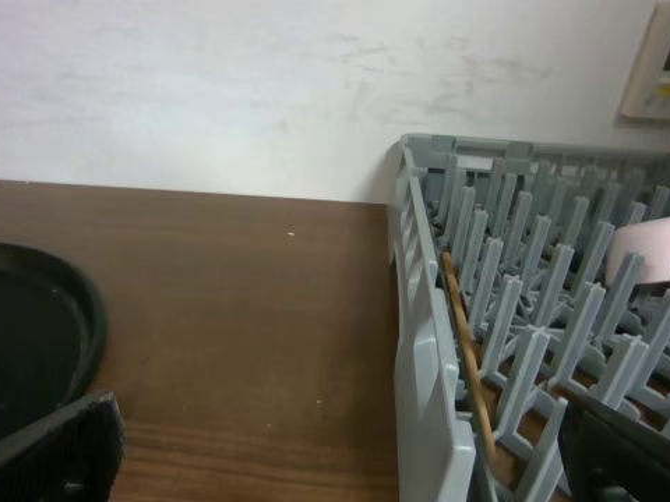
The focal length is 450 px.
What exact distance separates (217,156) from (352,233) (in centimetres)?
21.5

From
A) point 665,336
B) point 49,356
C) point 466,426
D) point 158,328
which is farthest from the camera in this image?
point 158,328

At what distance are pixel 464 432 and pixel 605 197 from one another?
47.8 centimetres

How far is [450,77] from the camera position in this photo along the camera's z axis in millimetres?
539

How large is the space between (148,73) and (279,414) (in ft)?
1.495

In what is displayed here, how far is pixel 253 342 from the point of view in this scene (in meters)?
0.370

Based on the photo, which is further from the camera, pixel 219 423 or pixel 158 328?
pixel 158 328

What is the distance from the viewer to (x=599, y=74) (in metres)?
0.528

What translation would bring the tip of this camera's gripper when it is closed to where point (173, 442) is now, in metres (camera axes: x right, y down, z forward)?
(-0.101, 0.086, 0.188)

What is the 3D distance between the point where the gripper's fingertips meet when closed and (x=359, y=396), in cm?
24.0

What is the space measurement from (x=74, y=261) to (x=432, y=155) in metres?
0.424

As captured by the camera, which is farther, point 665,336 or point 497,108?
point 497,108

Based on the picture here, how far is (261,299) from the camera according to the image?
0.424 metres

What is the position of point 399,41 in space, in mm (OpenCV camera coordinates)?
(75, -244, 522)

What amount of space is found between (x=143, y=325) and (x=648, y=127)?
61.6 centimetres

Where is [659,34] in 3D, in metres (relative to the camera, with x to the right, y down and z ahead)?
(0.358, -0.240, 0.494)

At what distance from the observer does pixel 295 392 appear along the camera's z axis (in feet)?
1.067

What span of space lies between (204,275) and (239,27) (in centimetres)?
29.5

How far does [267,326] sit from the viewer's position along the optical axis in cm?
38.9

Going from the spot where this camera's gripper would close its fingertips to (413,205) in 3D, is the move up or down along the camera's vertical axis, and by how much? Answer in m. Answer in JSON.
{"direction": "up", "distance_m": 0.071}

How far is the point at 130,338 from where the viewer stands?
0.366 m

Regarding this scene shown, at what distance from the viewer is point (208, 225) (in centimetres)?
54.6

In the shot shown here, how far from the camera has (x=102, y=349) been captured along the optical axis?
0.339 meters

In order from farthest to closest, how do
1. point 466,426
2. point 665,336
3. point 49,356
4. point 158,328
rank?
point 158,328
point 49,356
point 665,336
point 466,426

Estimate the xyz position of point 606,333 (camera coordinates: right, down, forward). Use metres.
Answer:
(0.222, 0.068, 0.368)

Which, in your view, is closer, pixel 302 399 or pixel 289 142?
pixel 302 399

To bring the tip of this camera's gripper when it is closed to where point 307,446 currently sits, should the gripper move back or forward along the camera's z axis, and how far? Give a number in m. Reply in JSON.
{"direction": "forward", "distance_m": 0.191}
